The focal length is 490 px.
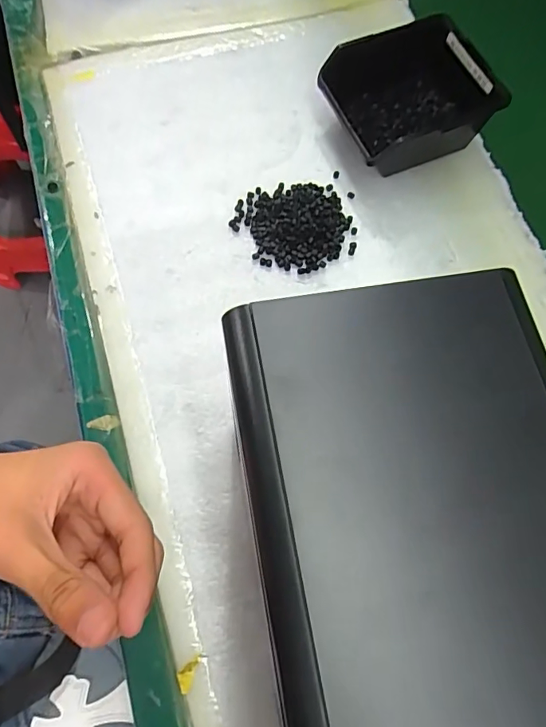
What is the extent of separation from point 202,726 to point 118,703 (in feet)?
0.365

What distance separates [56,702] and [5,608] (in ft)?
0.276

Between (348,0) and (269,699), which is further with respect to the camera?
(348,0)

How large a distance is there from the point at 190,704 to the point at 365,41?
0.552 metres

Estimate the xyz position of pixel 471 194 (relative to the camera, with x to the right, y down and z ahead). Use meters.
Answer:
(0.191, -0.163, 0.467)

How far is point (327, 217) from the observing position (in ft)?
1.439

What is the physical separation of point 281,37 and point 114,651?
62.1 cm

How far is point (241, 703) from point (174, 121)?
48.7 cm

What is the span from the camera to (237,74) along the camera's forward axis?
0.508 meters

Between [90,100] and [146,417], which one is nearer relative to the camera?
[146,417]

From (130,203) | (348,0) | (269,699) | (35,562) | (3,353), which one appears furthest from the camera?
(3,353)

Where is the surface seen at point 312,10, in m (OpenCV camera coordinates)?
(0.043, -0.386, 0.532)

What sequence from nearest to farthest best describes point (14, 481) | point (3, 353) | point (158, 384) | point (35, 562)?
point (35, 562) < point (14, 481) < point (158, 384) < point (3, 353)

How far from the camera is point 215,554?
345mm

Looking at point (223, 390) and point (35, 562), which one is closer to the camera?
point (35, 562)

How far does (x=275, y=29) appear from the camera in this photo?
52.6cm

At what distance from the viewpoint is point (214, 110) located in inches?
18.70

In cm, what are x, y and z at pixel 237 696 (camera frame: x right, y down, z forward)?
(-2.3, 21.6, 31.7)

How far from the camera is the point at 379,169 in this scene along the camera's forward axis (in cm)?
45.0

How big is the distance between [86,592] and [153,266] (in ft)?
0.924

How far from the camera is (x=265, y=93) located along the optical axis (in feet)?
1.590

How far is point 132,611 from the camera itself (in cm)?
20.5

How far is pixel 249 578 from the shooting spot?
13.38 inches
